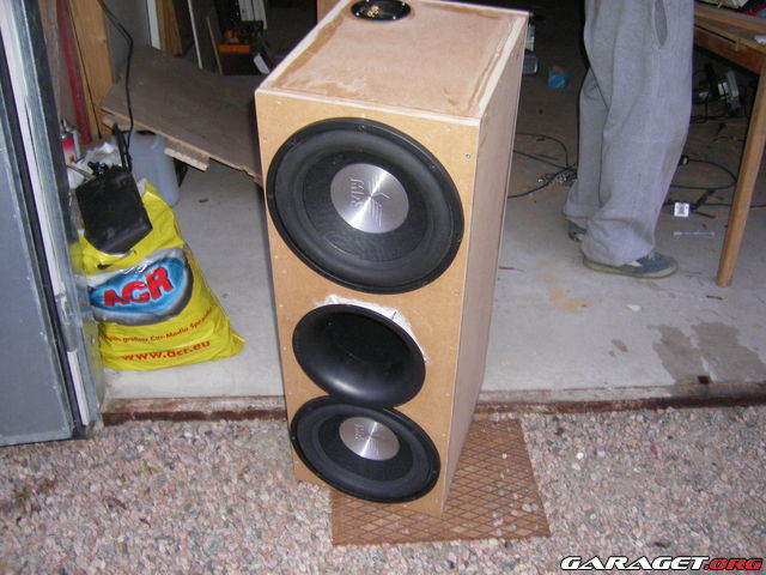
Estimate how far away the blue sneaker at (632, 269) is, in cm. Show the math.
Edges: (589, 268), (676, 261)
Actual span across the line of sight ≈ 28.9 cm
Span in pixels = √((676 - 589)² + (268 - 261)²) = 87 px
Focal length ≈ 770 px
Distance = focal length × actual span / span in pixels = 770 × 28.9 / 87 = 255.8 cm
